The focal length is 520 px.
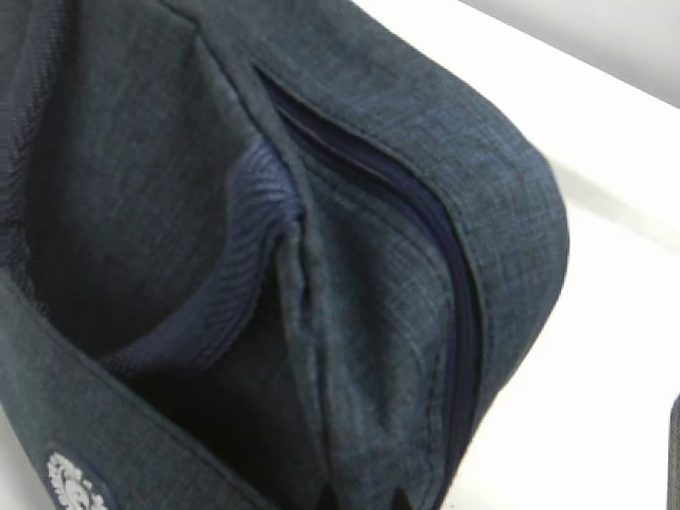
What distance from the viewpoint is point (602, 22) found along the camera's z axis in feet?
1.393

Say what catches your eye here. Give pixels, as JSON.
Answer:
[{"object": "looped handle", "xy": [211, 308]}]

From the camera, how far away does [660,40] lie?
40.2 centimetres
